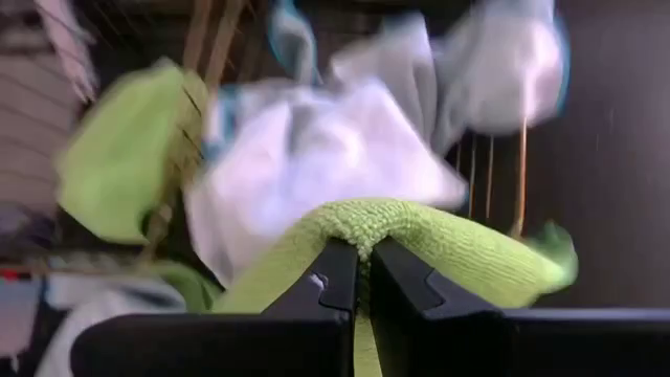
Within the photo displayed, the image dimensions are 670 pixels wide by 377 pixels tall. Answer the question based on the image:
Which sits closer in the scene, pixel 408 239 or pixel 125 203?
pixel 408 239

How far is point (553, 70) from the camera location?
0.231 m

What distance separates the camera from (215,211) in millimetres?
203

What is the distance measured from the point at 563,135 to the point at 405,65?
192 mm

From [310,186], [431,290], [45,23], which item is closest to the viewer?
[431,290]

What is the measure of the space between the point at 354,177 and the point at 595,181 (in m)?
0.269

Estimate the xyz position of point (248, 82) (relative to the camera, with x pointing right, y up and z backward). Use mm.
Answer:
(-98, 121, -391)

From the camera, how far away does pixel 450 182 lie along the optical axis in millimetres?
223

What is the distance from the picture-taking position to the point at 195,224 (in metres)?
0.209

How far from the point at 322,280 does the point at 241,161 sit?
0.520 feet

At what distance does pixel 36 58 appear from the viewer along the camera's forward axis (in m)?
0.390

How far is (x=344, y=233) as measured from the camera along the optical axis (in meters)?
0.092

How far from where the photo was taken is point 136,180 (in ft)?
1.014

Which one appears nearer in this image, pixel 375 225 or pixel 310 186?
pixel 375 225

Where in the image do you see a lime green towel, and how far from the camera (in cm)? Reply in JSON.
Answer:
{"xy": [440, 236], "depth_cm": 10.6}

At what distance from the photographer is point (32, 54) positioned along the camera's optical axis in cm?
38.9

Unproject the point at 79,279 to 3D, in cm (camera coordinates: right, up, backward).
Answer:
(-24.8, -8.9, -32.9)

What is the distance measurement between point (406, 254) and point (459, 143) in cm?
29.7
